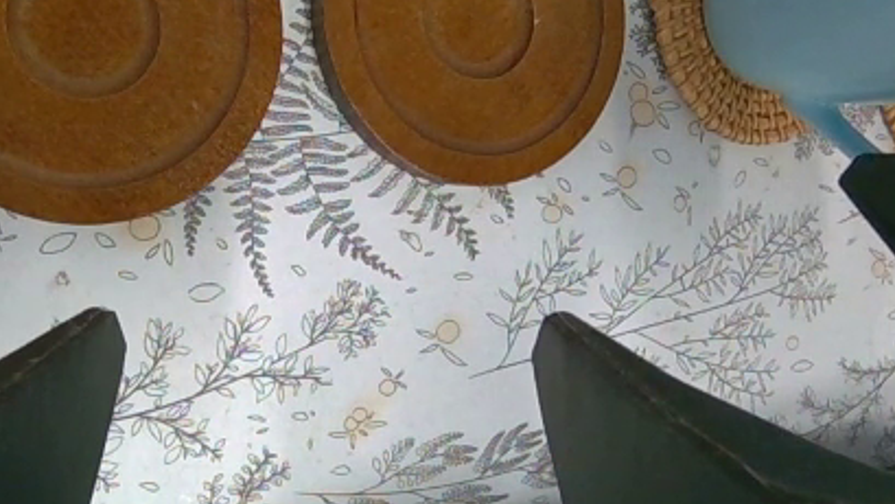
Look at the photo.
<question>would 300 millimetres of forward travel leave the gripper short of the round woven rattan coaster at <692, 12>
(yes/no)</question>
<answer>no</answer>
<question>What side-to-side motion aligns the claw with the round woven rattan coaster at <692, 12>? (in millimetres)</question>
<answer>129 millimetres to the right</answer>
